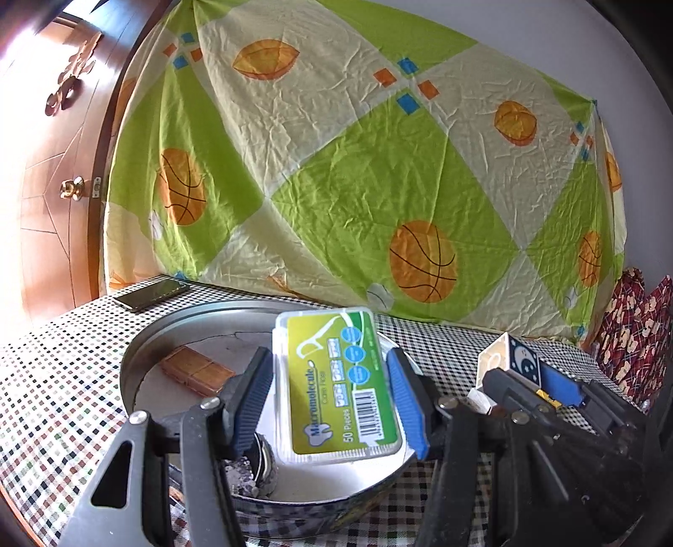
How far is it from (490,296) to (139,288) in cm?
74.1

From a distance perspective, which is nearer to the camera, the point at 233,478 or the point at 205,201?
the point at 233,478

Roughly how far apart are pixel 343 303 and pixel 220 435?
18.39 inches

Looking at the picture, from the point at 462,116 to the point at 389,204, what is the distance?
0.26m

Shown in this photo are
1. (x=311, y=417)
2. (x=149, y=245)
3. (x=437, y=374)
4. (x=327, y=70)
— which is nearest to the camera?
(x=311, y=417)

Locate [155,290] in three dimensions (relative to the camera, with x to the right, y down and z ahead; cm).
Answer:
(-33.0, 0.6, 41.1)

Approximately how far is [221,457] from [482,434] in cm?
8.2

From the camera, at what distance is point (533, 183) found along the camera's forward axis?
0.41 m

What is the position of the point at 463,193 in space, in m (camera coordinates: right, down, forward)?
(0.259, -0.181, 0.425)

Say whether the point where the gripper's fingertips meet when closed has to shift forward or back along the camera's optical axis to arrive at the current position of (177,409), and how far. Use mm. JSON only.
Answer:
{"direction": "forward", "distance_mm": 52}

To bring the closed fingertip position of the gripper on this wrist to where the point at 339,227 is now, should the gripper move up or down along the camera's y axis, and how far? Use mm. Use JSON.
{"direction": "up", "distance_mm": 145}

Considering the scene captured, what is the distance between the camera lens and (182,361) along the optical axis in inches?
8.81

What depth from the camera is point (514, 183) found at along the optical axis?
410 millimetres

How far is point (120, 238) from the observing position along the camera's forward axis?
45.5cm

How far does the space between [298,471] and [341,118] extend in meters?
0.51

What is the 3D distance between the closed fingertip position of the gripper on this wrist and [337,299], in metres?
0.40

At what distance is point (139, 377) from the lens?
17.8 centimetres

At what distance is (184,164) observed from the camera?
1.380 feet

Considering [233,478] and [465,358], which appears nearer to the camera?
[233,478]

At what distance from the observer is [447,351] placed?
1.345 feet

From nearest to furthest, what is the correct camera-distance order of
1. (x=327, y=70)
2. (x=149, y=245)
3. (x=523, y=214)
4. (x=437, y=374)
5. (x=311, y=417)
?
1. (x=311, y=417)
2. (x=437, y=374)
3. (x=327, y=70)
4. (x=523, y=214)
5. (x=149, y=245)

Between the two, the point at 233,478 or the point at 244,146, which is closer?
the point at 233,478

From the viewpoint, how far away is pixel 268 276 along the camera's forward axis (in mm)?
506

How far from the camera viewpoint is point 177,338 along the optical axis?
0.25 meters

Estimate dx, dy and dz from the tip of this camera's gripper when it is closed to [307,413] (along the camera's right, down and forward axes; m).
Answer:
(-0.009, 0.017, -0.034)

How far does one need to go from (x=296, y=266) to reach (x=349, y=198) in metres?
0.17

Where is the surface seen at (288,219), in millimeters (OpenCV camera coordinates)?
(-76, -128, 468)
